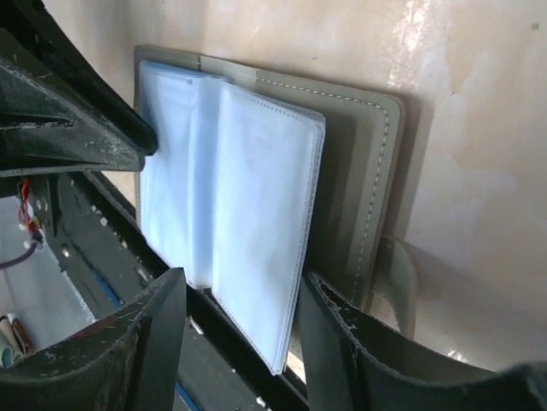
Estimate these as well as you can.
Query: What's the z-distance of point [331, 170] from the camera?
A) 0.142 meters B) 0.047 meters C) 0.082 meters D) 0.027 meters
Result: A)
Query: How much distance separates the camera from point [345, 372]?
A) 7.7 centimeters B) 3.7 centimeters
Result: A)
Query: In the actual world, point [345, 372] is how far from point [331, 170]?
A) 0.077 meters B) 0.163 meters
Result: A)
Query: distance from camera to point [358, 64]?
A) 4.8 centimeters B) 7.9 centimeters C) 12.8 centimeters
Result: C)
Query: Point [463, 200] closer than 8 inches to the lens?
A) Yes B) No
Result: A)
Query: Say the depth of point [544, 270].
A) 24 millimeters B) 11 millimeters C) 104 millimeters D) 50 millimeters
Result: C)
